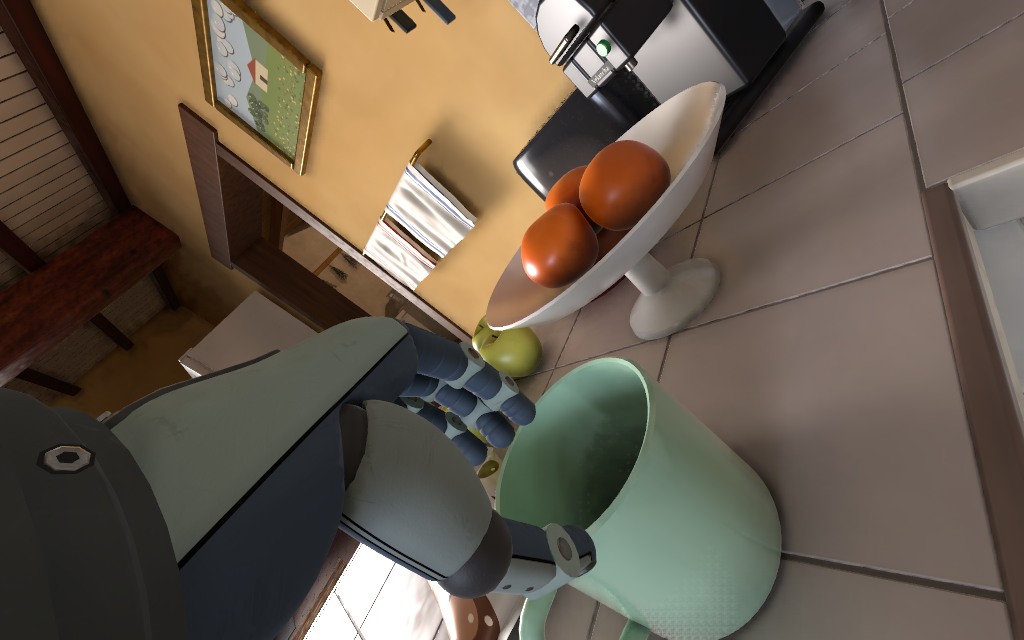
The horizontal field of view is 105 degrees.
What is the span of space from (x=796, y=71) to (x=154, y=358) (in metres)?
5.631

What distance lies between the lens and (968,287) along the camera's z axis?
0.649 feet

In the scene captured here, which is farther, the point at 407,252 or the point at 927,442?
the point at 407,252

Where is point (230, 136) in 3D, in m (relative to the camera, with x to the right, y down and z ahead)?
(-1.142, -0.744, 1.614)

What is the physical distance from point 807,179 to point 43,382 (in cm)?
505.3

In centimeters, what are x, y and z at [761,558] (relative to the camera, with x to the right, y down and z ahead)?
(11.2, 10.7, 17.8)

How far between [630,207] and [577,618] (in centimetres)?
28.4

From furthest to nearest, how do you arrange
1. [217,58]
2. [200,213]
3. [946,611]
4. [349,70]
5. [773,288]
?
[200,213] → [217,58] → [349,70] → [773,288] → [946,611]

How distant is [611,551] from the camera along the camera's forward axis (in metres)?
0.156

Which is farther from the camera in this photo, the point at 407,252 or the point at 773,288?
the point at 407,252

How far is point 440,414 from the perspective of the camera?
16.7 centimetres

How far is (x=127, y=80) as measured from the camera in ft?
5.321

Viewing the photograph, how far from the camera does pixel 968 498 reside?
153mm

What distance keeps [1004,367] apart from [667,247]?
1.054 feet

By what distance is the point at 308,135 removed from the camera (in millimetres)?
1370

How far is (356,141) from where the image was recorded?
4.362ft

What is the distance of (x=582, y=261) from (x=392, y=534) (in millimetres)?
285

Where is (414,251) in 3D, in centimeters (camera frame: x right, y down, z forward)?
(-37.5, -26.4, 153.1)

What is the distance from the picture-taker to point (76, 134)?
2.005 metres

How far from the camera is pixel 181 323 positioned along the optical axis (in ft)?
14.540

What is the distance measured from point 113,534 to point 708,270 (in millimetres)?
398

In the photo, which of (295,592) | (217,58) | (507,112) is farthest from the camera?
(217,58)

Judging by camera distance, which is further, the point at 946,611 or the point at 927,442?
the point at 927,442
